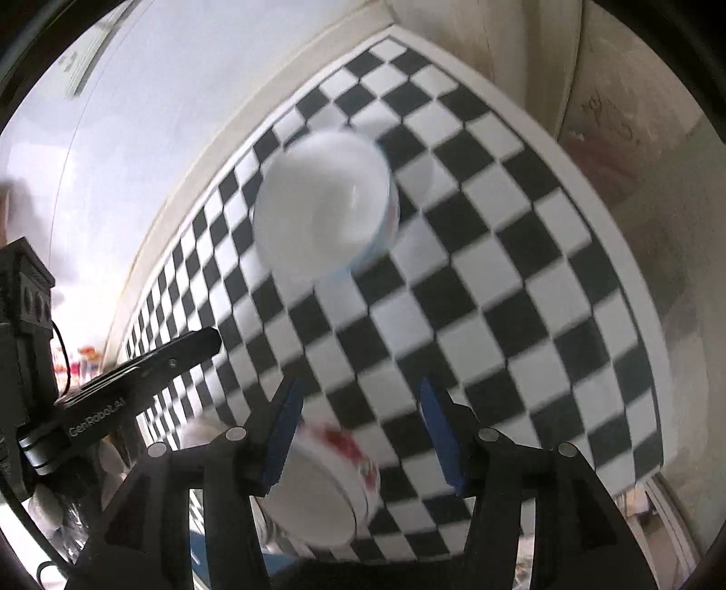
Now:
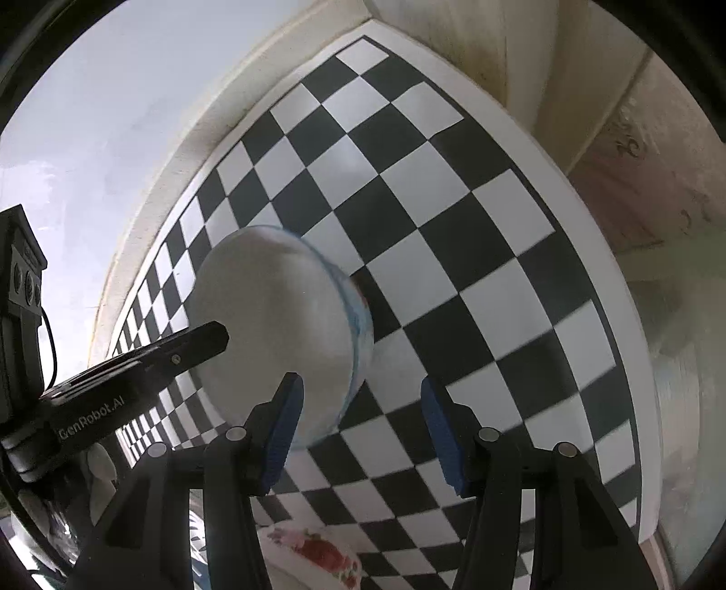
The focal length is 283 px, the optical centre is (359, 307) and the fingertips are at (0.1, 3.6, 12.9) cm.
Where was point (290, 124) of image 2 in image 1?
[332, 97]
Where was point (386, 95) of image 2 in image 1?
[403, 77]
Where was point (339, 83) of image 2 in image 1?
[368, 70]
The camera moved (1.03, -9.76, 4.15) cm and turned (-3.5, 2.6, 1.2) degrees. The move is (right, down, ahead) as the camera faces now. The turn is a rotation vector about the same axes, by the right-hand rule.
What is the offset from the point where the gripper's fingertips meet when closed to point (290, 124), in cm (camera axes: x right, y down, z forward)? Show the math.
Same point in image 1: (332, 97)
Lens distortion: too large to triangulate
Depth by eye ≈ 19.6 cm
Right of the camera ≈ -5.8 cm
Down from the camera ≈ -15.4 cm
Offset = (right, down, depth) - fingertips = (-5.8, -15.4, 19.6) - (0.1, 3.6, 12.9) = (-5.9, -19.0, 6.7) cm
Between the fingers? no
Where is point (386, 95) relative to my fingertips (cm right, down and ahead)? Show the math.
Same point in image 1: (403, 77)
Lens distortion: too large to triangulate
Depth by eye ≈ 16.3 cm
Right of the camera ≈ 1.9 cm
Down from the camera ≈ -15.5 cm
Offset = (right, down, depth) - fingertips = (1.9, -15.5, 16.3) - (0.1, 3.6, 12.9) = (1.8, -19.1, 3.4) cm
Between the fingers? no
